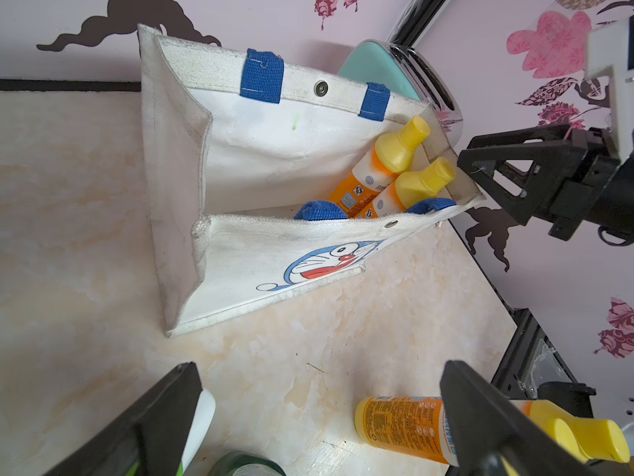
The smooth yellow cap at x=438, y=174 - right of the hand or not? True or false?
=> True
17cm forward along the gripper axis — would that still leave it short of the smooth yellow cap at x=438, y=174? True or false?
=> True
In the gripper's own frame, what's the up/down move from the current aim to the smooth yellow cap at x=438, y=174?
=> That's 0.7cm up, gripper frame.
